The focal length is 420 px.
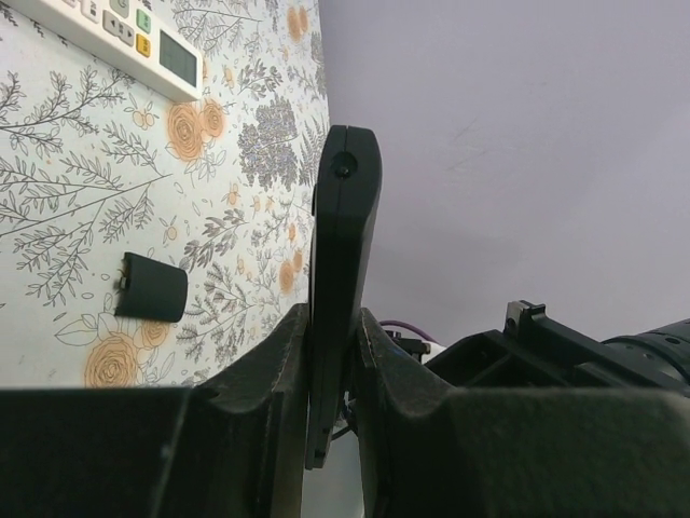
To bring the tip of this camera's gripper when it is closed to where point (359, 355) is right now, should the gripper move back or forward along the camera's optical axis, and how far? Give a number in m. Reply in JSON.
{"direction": "back", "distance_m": 0.051}

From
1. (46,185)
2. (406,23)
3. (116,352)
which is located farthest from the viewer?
(406,23)

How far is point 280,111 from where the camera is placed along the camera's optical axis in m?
0.47

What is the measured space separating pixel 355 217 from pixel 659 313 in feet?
2.60

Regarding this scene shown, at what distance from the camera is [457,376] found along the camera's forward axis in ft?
0.64

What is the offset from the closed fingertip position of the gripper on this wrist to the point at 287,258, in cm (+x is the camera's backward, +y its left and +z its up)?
(-34.2, 5.6, 2.3)

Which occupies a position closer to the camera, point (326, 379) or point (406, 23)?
point (326, 379)

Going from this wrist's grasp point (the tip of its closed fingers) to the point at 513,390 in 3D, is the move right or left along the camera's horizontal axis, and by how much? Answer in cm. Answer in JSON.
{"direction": "right", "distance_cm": 1.6}

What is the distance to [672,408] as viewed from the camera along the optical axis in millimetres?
34

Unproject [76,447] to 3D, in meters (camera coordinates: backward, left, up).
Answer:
(-0.031, 0.019, -0.014)

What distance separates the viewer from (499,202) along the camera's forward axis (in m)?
0.67

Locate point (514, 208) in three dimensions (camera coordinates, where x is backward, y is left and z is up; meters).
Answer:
(-0.671, -0.284, 0.086)

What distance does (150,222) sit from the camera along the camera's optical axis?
0.27 m

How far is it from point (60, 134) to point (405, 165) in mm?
549

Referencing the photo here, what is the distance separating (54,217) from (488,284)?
65.8cm

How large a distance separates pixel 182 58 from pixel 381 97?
1.452 ft

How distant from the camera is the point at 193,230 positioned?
318 mm

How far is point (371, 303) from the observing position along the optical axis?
796 mm

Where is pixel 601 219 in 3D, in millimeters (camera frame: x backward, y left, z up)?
(-644, -407, 67)

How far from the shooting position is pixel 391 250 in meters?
0.75

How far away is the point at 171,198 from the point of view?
0.965ft

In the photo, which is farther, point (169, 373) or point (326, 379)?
point (169, 373)

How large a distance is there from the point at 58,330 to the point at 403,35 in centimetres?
60.7

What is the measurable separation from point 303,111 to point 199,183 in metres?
0.26

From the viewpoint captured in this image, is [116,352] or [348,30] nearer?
[116,352]

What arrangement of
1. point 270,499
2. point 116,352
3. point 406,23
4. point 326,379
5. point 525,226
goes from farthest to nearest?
point 525,226
point 406,23
point 116,352
point 326,379
point 270,499

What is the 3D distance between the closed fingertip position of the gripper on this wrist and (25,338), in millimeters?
151
